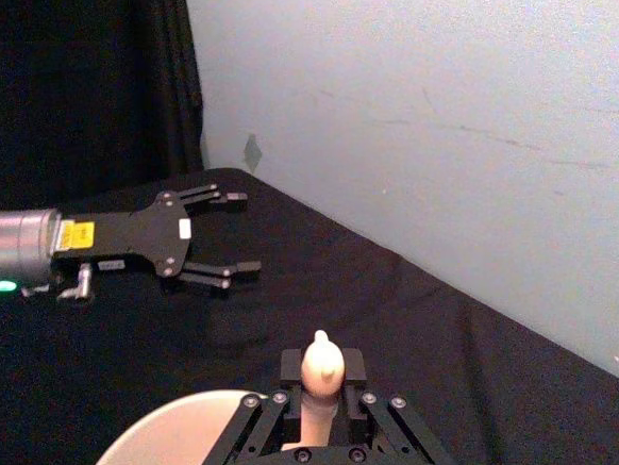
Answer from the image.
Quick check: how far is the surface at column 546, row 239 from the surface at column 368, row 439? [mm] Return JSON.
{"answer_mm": 328}
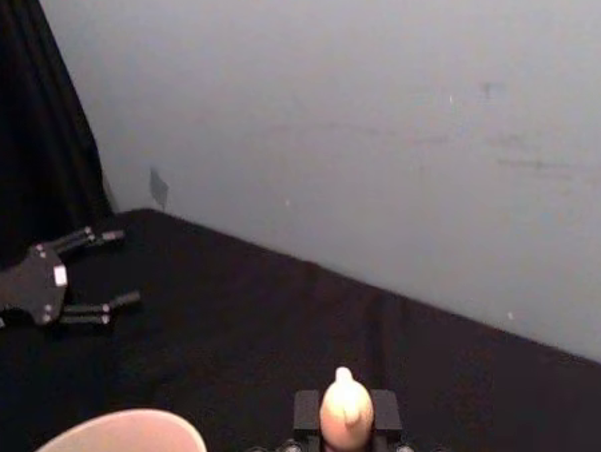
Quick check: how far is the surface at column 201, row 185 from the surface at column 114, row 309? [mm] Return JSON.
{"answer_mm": 395}
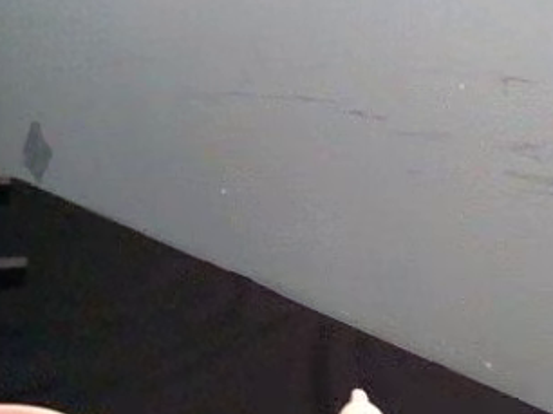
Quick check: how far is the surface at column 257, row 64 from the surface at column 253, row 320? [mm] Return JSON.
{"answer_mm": 211}
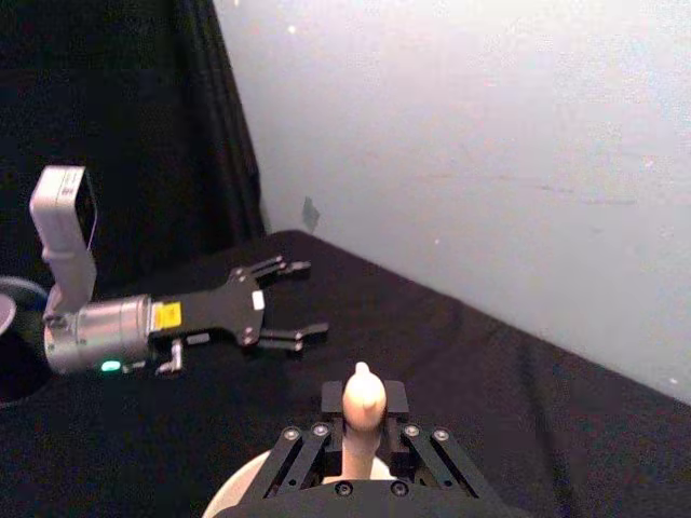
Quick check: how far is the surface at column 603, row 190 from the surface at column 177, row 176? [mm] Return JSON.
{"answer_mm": 823}
